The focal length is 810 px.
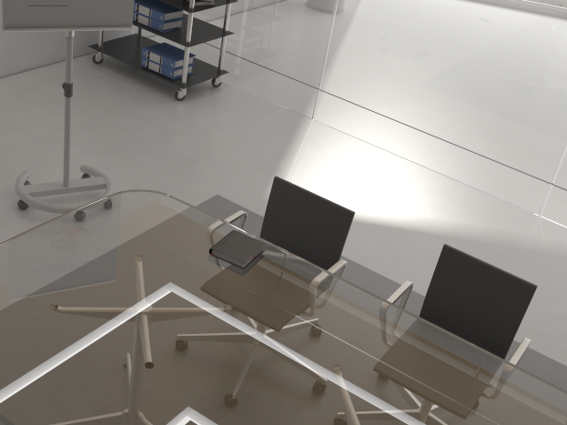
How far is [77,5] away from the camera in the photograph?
4.14 metres

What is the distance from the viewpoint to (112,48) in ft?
21.4

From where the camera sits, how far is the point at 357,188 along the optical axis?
5455 millimetres

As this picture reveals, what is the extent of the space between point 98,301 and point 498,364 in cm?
145

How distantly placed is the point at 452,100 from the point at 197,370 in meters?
3.57

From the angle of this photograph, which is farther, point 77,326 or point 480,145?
point 480,145

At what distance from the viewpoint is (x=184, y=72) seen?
6078 millimetres

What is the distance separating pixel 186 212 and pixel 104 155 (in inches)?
79.0

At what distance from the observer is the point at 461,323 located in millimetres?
3453

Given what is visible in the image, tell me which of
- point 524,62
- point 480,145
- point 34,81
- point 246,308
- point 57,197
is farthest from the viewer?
point 34,81

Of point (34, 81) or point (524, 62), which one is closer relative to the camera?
point (524, 62)

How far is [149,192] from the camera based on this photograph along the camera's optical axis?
3.54 meters

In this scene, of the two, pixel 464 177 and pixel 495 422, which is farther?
pixel 464 177

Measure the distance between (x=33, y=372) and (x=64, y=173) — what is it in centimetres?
229

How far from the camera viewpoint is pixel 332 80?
609 cm

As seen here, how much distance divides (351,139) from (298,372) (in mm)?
3629

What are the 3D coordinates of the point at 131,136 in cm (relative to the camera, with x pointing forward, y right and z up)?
(557, -104, 52)

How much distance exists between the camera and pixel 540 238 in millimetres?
5280

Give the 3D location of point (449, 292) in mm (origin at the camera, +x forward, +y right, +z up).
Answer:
(3445, 712, -344)

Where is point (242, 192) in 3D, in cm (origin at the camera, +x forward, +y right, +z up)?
(515, -26, 13)

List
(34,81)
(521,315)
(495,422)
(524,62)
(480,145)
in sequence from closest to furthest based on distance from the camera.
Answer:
1. (495,422)
2. (521,315)
3. (524,62)
4. (480,145)
5. (34,81)

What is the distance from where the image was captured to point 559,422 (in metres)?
2.69

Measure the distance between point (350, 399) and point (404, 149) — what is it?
141 inches
